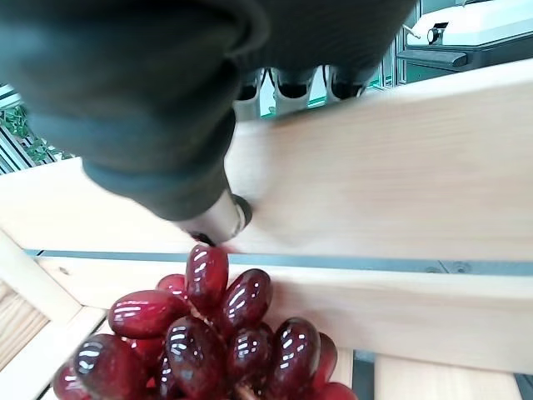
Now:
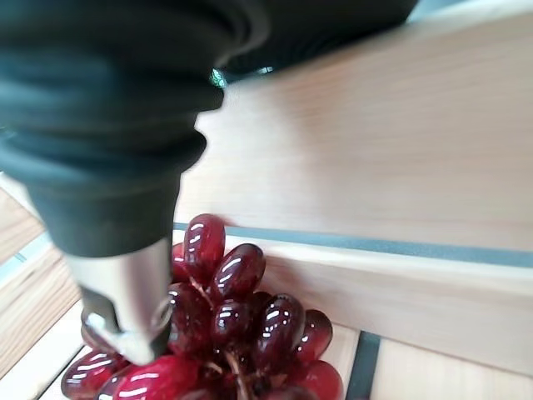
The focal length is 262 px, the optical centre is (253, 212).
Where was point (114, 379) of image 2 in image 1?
out of view
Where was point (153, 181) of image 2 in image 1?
on the gripper
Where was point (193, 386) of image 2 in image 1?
out of view
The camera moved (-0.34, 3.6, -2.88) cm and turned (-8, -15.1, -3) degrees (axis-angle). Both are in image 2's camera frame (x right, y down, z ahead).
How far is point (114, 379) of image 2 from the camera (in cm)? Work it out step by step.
Match in image 1: out of view, so can't triangulate
Estimated depth ≈ 10.3 cm
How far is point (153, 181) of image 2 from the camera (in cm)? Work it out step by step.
Match in image 1: it moves with the camera, so can't triangulate
Estimated depth ≈ 5.3 cm
